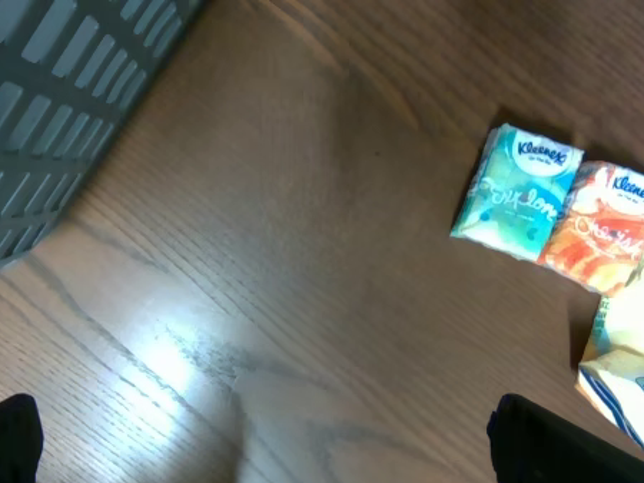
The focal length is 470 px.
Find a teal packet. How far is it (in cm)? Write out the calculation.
Position in the image: (530, 165)
Endpoints: (497, 249), (537, 135)
Size in the image = sqrt((537 - 497)^2 + (249 - 135)^2) = 121 px
Actual size: about 7.3 cm
Distance from the camera = focal length * actual size / size in the image = 470 * 7.3 / 121 = 28.4 cm
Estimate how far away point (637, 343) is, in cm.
28.6
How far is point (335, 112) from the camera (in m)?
0.31
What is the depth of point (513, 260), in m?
0.32
